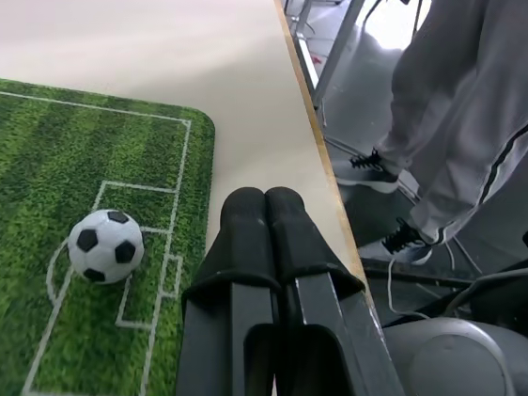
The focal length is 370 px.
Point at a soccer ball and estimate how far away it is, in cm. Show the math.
Position in the image: (105, 245)
Edge pixels: (71, 263), (139, 229)
Apparent size = sqrt((139 - 71)^2 + (263 - 229)^2) = 76 px
True size ≈ 2.5 cm
Depth = focal length * true size / apparent size = 370 * 2.5 / 76 = 12.2 cm
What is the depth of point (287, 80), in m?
0.25
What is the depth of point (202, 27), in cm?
28.4
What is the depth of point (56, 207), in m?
0.15
